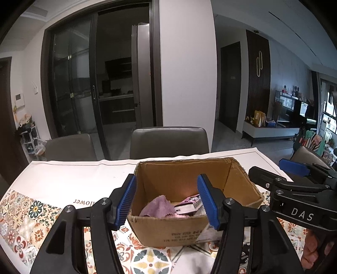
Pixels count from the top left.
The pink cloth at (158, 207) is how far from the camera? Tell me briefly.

The depth is 0.262 m.

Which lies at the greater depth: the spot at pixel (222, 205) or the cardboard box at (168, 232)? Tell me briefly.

The cardboard box at (168, 232) is the more distant one.

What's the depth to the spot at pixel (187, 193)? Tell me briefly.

Its depth is about 0.329 m.

